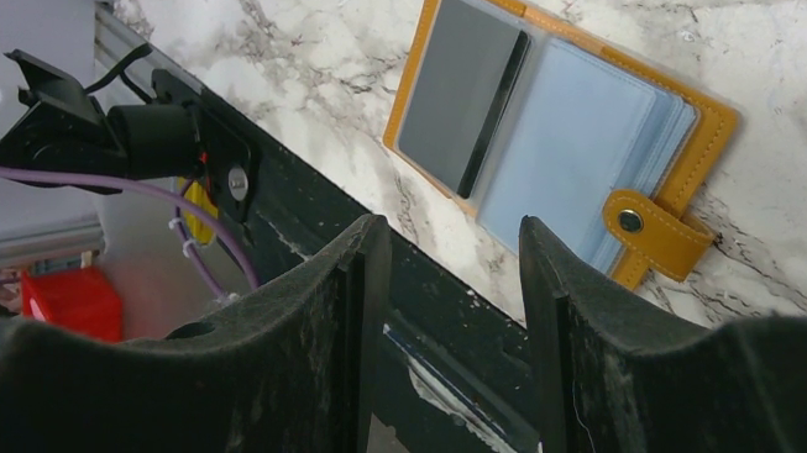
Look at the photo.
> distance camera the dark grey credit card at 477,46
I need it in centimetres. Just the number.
24.6
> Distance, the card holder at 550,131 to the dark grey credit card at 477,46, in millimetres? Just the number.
56
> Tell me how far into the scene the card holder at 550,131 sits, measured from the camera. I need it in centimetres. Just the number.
22.1
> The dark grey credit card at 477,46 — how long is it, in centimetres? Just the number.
8.4
